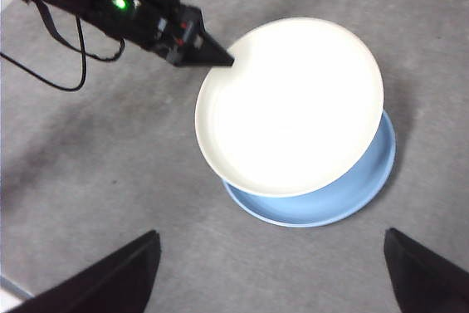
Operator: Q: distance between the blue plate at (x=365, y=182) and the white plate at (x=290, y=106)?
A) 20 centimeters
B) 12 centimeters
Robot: B)
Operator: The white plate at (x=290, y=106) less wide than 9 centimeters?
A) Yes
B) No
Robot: B)
